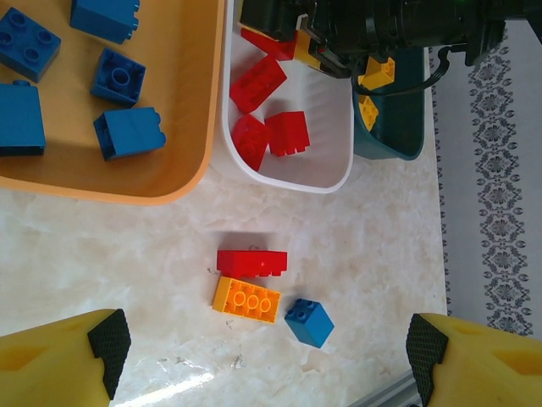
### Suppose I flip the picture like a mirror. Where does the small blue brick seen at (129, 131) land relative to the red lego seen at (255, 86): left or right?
Right.

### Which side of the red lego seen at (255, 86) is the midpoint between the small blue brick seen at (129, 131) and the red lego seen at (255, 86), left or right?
Left.

